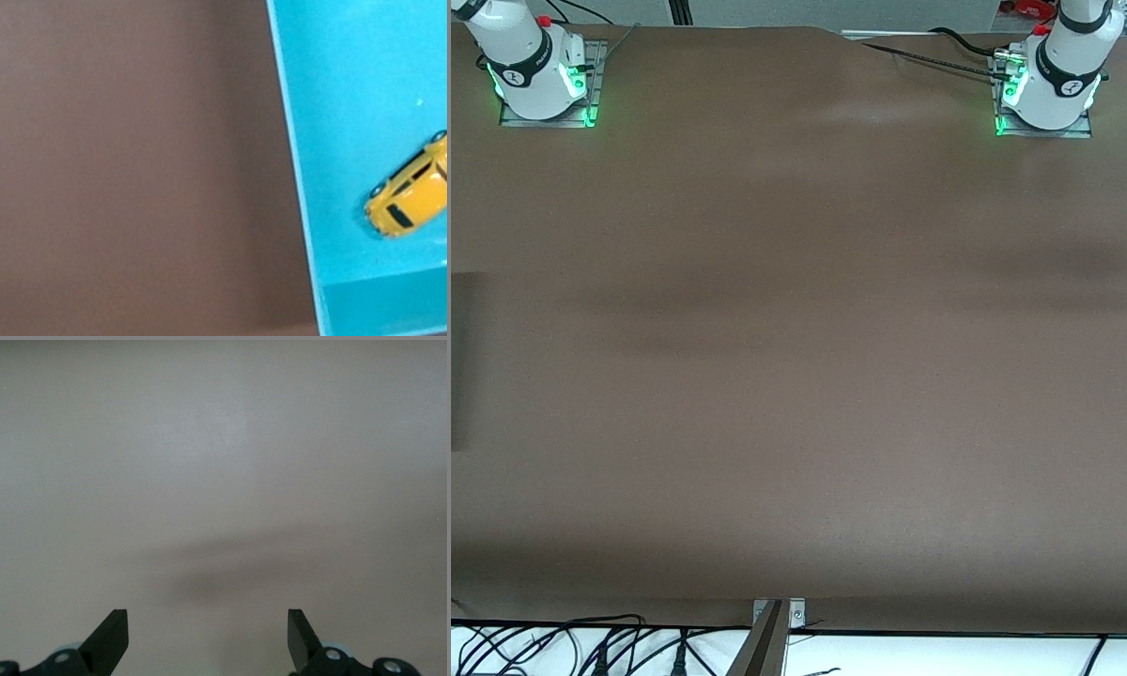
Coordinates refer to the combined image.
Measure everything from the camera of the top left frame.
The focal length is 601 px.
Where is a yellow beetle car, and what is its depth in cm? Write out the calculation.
Location: (426, 185)
Edge pixels: (405, 164), (444, 208)
Span in pixels = sqrt((444 - 405)^2 + (208 - 164)^2) = 59 px
Real span: about 4.9 cm
Depth = focal length * real span / span in pixels = 601 * 4.9 / 59 = 49.9 cm
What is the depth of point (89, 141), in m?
0.54
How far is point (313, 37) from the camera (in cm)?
51.5
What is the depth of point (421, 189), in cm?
49.9
